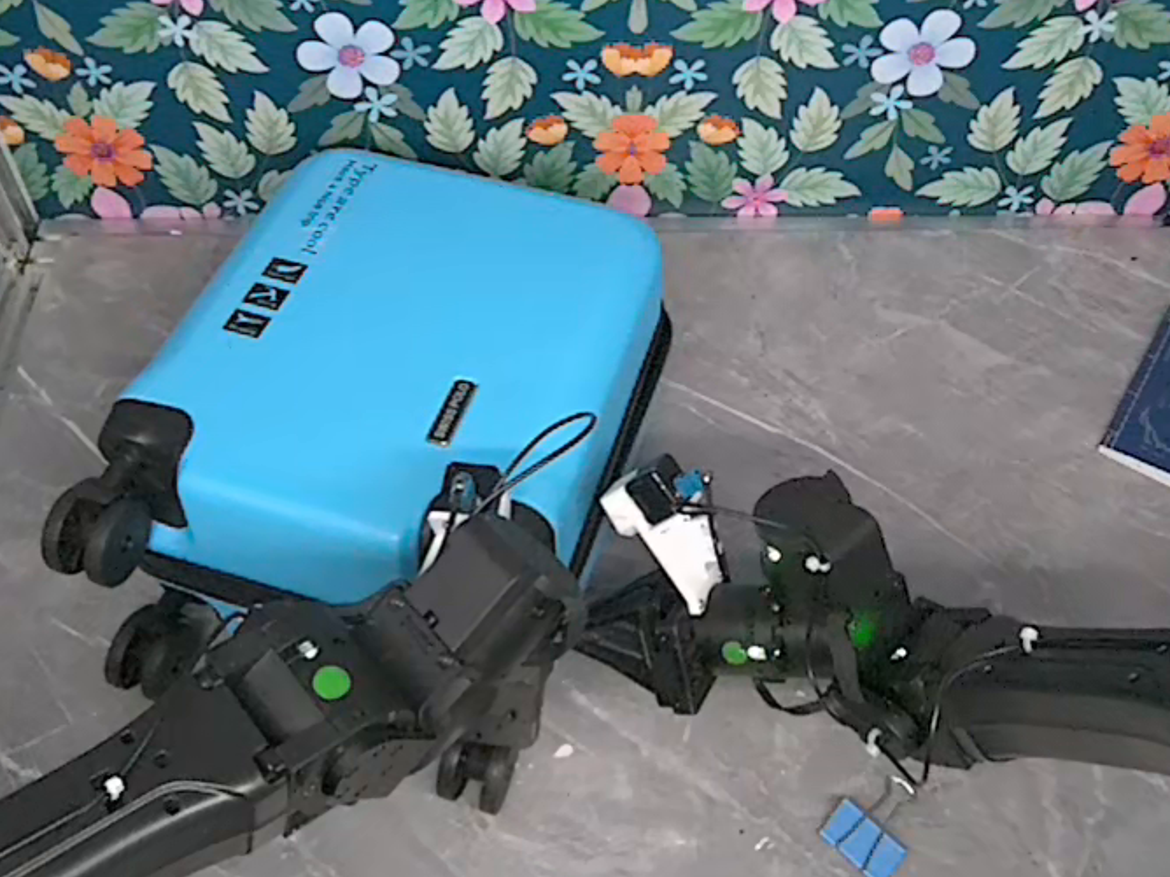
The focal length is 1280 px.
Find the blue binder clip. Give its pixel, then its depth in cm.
(846, 828), 85.4 cm
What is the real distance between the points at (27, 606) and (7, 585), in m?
0.031
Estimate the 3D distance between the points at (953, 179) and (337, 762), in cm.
90.7
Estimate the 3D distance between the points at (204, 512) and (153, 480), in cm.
5.3
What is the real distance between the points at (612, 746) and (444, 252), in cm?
37.1
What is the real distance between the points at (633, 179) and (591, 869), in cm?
62.7
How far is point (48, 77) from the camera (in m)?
1.129
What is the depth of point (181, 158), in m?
1.198
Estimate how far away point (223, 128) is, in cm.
117.2
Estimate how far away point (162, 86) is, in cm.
113.8
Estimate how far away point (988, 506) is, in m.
1.031
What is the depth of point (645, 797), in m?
0.886
